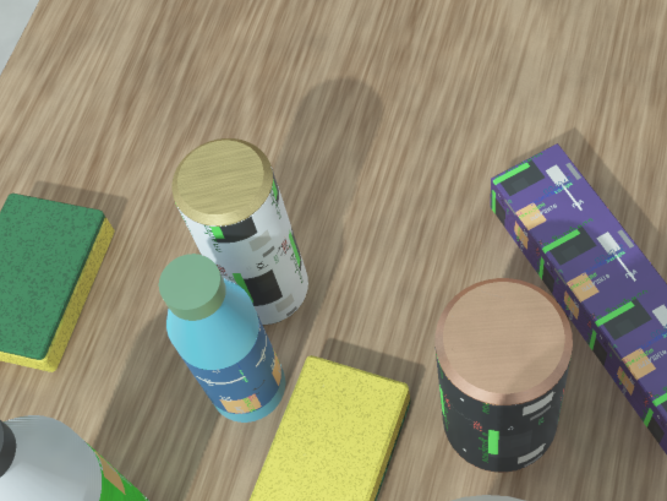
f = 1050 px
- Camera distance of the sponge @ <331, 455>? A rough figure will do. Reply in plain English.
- Close to 58 centimeters.
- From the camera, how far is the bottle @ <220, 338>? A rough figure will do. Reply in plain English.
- I'd estimate 53 centimeters.
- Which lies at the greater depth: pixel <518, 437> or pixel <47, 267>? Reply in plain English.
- Pixel <47, 267>, it's more distant.
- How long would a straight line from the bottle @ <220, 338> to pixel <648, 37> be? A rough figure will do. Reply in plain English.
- roughly 38 centimeters
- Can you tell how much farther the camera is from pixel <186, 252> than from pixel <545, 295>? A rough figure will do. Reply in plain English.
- Close to 18 centimeters.
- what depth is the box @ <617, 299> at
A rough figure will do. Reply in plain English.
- The box @ <617, 299> sits about 59 centimeters away.
